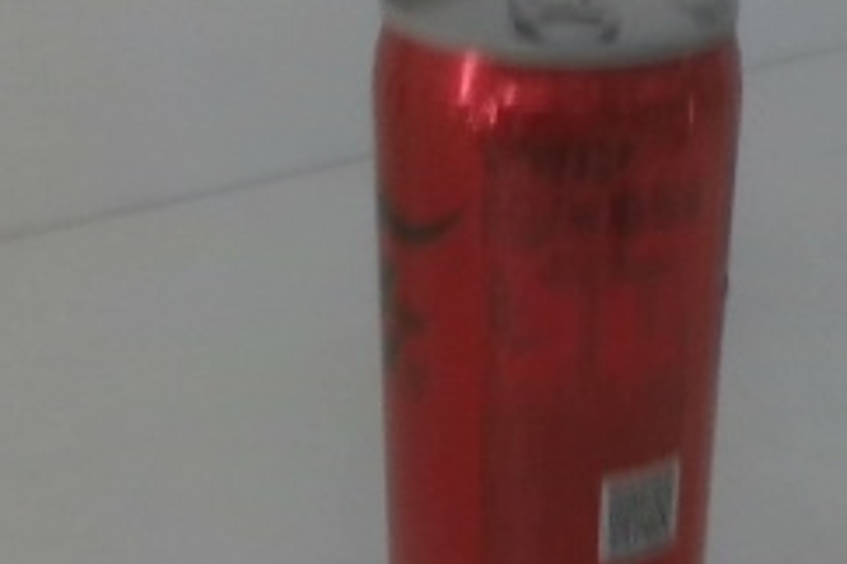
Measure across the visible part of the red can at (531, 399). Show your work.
Physical size ≈ 5.3 cm
Edge pixels: (386, 399), (712, 399)
Size in the image = 712 - 386 = 326 px
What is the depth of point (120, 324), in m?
0.473
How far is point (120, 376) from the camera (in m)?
0.446
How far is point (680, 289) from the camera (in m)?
0.237
